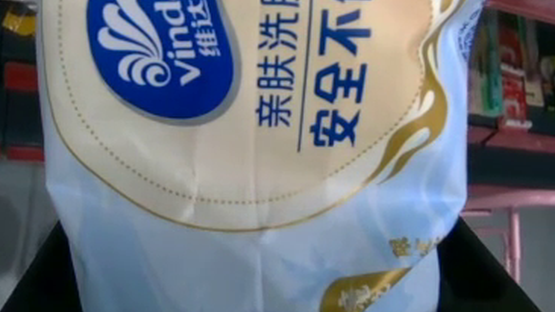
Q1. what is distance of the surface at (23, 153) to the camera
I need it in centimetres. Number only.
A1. 98.0

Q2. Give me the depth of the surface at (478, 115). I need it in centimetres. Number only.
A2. 96.2

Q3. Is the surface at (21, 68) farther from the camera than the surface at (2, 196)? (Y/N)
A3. N

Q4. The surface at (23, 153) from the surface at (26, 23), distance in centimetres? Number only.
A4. 45.4

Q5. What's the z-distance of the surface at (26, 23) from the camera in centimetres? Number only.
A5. 61.3

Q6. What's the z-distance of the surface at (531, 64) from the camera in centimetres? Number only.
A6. 106.4

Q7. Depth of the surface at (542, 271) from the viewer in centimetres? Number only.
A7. 175.2

